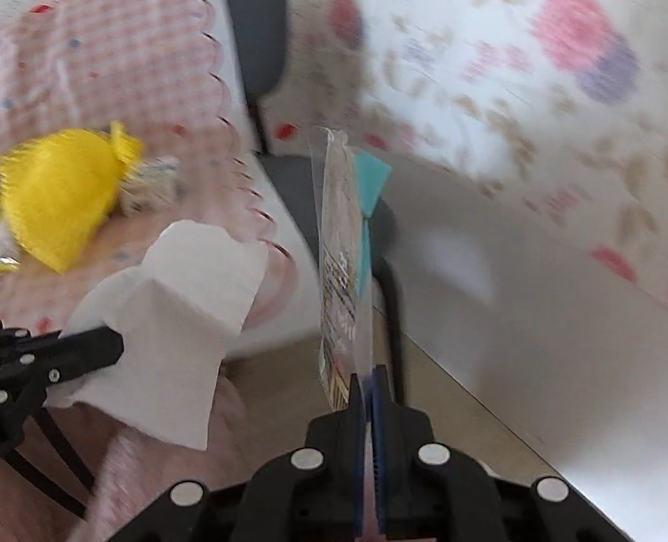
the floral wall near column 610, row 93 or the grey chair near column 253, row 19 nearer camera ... floral wall
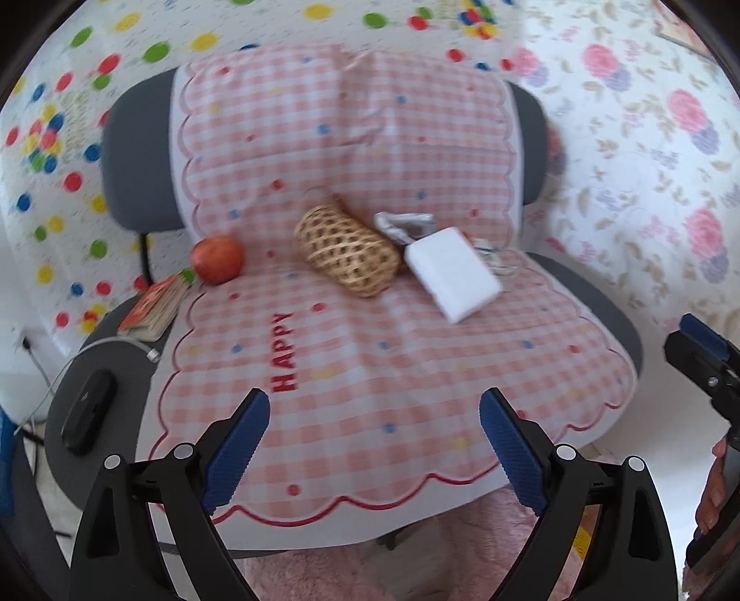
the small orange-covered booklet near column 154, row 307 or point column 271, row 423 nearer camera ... point column 271, row 423
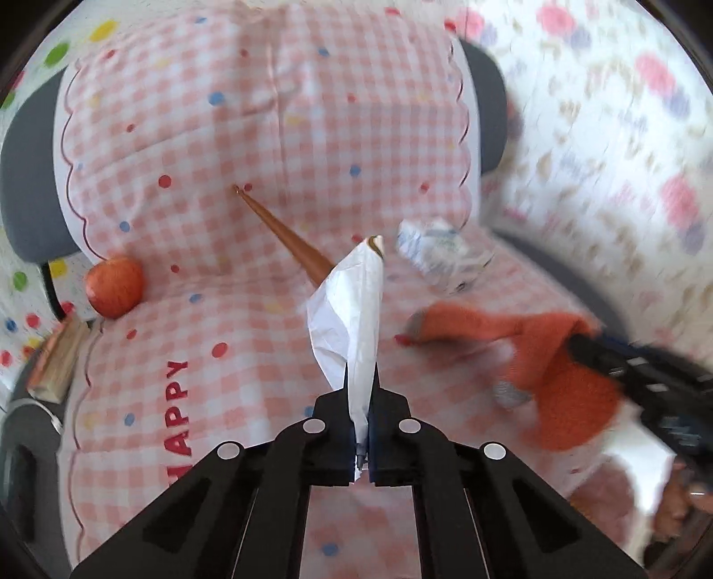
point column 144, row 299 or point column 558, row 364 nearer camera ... point column 558, row 364
